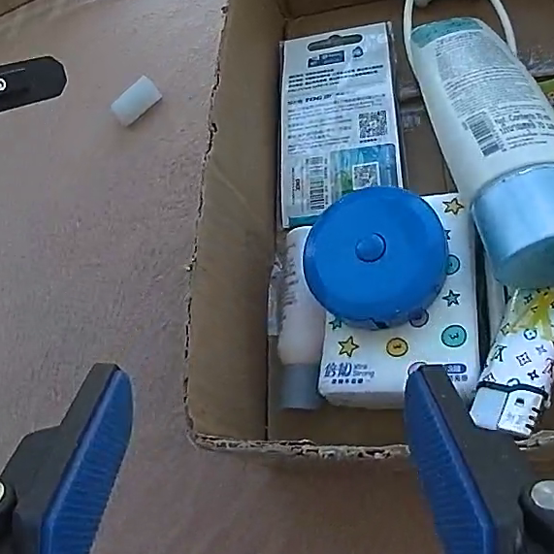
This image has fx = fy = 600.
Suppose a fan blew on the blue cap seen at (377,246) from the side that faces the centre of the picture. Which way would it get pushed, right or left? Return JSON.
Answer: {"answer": "right"}
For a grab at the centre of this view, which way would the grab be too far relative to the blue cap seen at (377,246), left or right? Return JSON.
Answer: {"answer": "left"}
